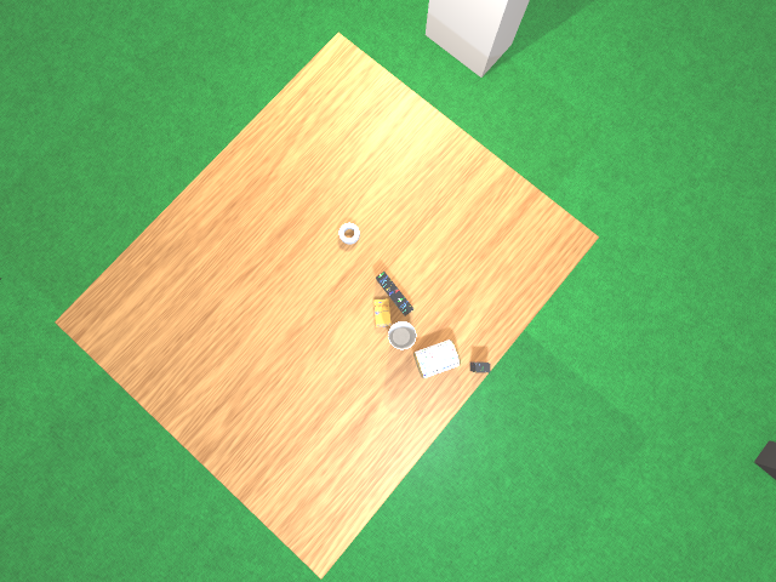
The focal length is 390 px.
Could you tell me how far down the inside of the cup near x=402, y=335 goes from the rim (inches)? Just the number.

3.6

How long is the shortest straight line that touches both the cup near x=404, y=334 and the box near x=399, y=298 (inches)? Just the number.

0.9

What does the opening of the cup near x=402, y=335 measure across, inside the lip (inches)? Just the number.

2.7

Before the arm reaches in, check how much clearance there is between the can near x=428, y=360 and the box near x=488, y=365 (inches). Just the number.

1.3

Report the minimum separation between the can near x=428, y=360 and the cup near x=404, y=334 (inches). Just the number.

0.9

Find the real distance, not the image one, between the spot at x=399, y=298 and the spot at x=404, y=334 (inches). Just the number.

4.0

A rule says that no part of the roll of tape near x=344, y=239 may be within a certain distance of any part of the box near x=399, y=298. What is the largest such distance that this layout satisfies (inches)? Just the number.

4.9

